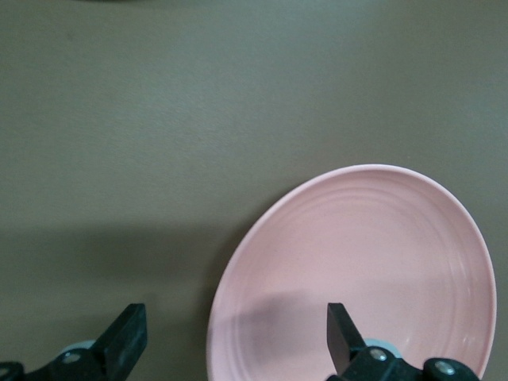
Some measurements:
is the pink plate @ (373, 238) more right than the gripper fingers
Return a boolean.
true
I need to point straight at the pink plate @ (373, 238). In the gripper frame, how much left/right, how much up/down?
right 8.9 cm, up 2.8 cm
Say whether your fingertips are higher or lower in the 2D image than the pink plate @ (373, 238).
lower
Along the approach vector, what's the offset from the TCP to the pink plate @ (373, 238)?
about 4.6 cm
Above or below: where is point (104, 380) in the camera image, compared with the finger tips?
below
